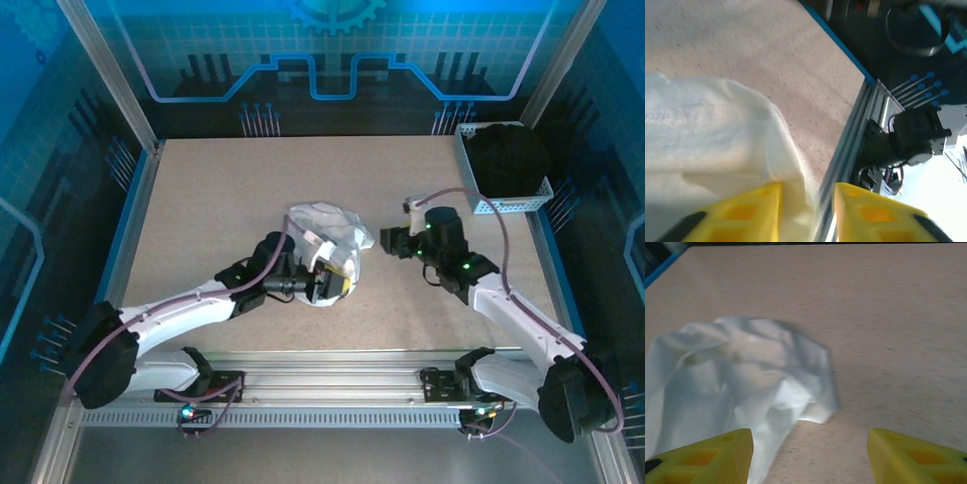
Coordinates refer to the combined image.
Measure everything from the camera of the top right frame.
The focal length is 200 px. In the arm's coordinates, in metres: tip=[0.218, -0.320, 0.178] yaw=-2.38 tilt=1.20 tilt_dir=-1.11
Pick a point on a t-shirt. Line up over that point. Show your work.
T-shirt: at (711, 136)
Where the gripper would land: (713, 227)
Error right in the image ~ -0.032 m
Error up in the image ~ 0.085 m
Image right, in the arm's axes = (cos(yaw), sin(yaw)) = (cos(-2.38), sin(-2.38)) = (-0.724, -0.690)
Image up, in the arm's axes = (-sin(yaw), cos(yaw)) = (0.690, -0.724)
Move = error right * image right + error up * image up = -0.032 * (-0.724, -0.690) + 0.085 * (0.690, -0.724) = (0.082, -0.039) m
New position = tip + move = (0.218, -0.320) + (0.082, -0.039) = (0.300, -0.359) m
Distance to move = sqrt(0.082**2 + (-0.039)**2) = 0.091 m
Already lined up (within 0.02 m)? 0.091 >= 0.02, so no
